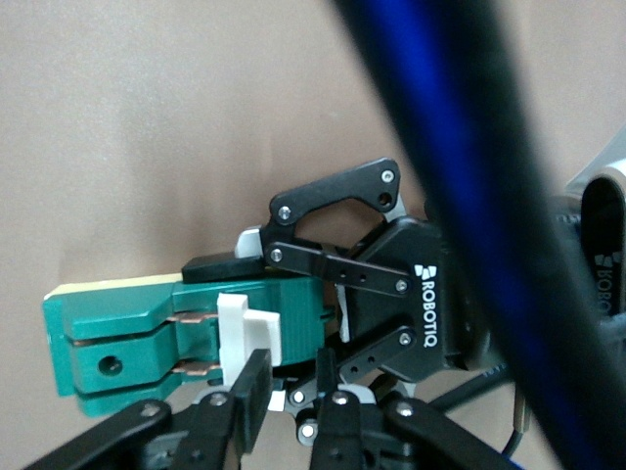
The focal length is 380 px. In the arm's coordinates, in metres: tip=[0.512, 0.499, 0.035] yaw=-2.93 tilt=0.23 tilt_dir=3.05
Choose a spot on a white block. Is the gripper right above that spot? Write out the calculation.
White block: pixel (244, 337)
Where the gripper would land: (285, 357)
Gap right in the image ≈ -0.019 m
Gap up in the image ≈ 0.016 m
Image right, in the arm's axes = (cos(yaw), sin(yaw)) = (cos(-2.93), sin(-2.93)) = (-0.978, -0.210)
Image up, in the arm's axes = (-sin(yaw), cos(yaw)) = (0.210, -0.978)
Move = gap right × image right + gap up × image up = -0.019 × (-0.978, -0.210) + 0.016 × (0.210, -0.978) = (0.022, -0.012) m
Goal = tip + move = (0.512, 0.499) + (0.022, -0.012) = (0.534, 0.487) m
Distance to move = √(0.022² + (-0.012)²) = 0.025 m
Lined up (within 0.02 m)? 0.025 ≥ 0.02, so no
